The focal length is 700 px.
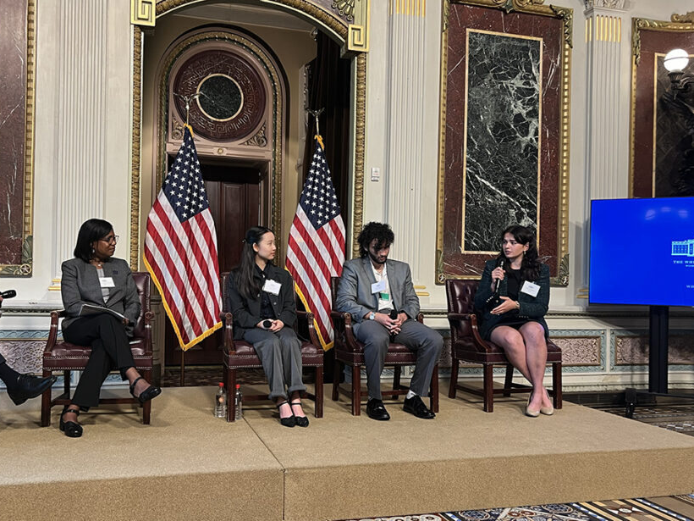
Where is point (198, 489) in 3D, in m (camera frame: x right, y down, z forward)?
(-0.59, 0.91, 2.78)

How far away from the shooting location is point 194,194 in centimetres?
496

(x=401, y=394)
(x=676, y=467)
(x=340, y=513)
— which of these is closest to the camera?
(x=340, y=513)

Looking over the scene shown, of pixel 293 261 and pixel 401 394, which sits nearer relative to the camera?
pixel 401 394

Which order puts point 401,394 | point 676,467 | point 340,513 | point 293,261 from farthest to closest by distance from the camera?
point 293,261 → point 401,394 → point 676,467 → point 340,513

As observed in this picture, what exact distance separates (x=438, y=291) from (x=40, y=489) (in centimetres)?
350

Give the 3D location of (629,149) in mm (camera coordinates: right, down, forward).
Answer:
(2359, -929, 6000)

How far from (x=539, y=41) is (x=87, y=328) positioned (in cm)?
425

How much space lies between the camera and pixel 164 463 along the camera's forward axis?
2890mm

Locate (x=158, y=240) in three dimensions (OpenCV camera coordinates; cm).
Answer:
(-130, -14, 478)

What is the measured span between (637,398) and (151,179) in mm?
4722

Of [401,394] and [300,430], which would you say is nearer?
[300,430]

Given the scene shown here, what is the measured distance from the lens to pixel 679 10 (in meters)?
6.14

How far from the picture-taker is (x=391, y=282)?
15.0ft

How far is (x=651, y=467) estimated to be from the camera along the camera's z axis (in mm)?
3446

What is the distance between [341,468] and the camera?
2959mm

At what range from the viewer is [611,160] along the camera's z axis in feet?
19.5

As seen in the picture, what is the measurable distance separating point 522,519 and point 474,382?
240cm

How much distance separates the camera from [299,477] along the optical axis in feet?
9.50

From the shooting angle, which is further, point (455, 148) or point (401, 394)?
point (455, 148)

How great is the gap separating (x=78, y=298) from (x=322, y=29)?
288 cm

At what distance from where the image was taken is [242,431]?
357 cm

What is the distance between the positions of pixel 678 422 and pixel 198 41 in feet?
17.4
